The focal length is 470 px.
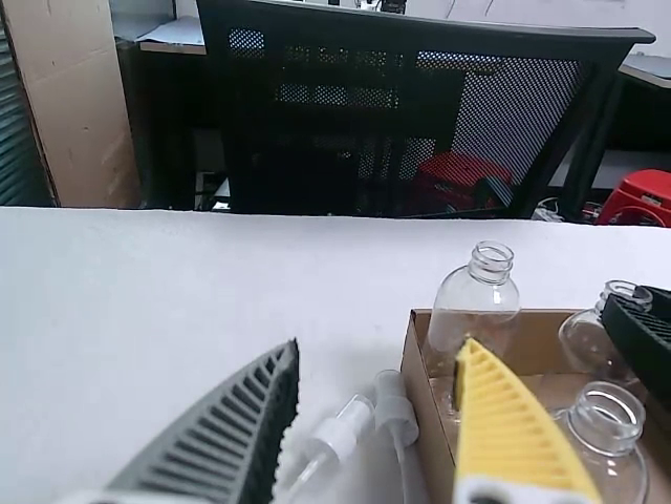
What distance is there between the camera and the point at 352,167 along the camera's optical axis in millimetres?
790

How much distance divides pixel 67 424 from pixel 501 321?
0.943 feet

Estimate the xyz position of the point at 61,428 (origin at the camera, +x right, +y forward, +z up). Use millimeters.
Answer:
(-182, 314, -115)

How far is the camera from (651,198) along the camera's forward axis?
1.57m

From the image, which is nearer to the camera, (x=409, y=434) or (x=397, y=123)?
(x=409, y=434)

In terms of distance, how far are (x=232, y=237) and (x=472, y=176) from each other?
46.3cm

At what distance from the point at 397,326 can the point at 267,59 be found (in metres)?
0.45

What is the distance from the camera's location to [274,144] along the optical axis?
0.76 metres

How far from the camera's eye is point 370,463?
29.3 cm

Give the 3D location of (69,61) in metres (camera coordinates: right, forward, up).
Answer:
(-0.752, 1.337, 0.544)

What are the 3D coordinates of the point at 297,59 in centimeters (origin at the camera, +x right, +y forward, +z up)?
(-5.6, 66.9, 27.5)

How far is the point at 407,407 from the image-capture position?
0.31 m

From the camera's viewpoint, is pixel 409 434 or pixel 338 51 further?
pixel 338 51

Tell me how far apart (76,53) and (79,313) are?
125.8cm

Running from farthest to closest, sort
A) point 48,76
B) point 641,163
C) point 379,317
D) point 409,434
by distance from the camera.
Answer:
point 641,163
point 48,76
point 379,317
point 409,434

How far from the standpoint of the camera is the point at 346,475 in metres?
0.29

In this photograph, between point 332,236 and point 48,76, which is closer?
point 332,236

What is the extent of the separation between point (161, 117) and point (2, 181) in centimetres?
93.7

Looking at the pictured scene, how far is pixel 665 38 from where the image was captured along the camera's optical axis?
2.10 meters

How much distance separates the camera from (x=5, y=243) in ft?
1.64

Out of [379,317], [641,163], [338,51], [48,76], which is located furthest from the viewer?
[641,163]

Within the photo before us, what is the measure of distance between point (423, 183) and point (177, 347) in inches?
21.63

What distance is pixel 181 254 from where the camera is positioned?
48.2 cm
